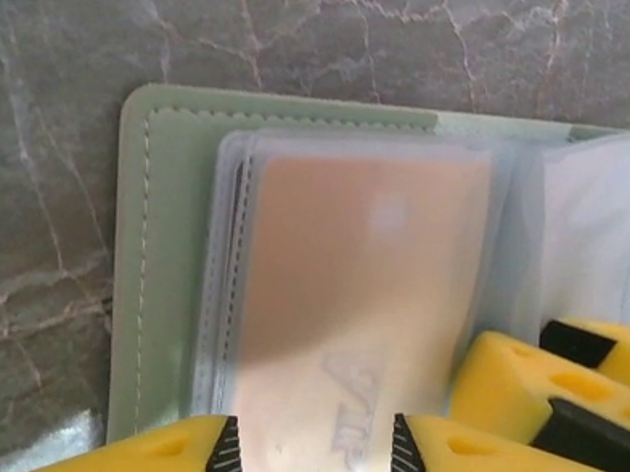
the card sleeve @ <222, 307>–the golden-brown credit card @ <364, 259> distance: 27 millimetres.
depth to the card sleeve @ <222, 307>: 100 millimetres.
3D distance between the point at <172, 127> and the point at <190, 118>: 3 millimetres.
